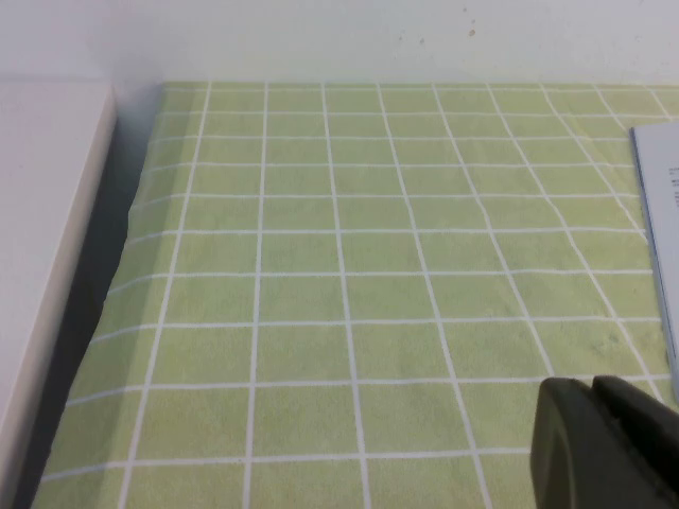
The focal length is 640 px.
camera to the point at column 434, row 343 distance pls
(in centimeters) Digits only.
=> 34.3
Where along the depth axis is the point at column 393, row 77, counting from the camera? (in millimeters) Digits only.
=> 599
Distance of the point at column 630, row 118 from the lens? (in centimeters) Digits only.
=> 56.9
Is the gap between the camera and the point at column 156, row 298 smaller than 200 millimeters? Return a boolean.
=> False
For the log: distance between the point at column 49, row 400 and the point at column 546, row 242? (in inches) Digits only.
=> 12.4
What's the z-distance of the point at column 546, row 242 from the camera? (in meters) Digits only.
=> 0.420
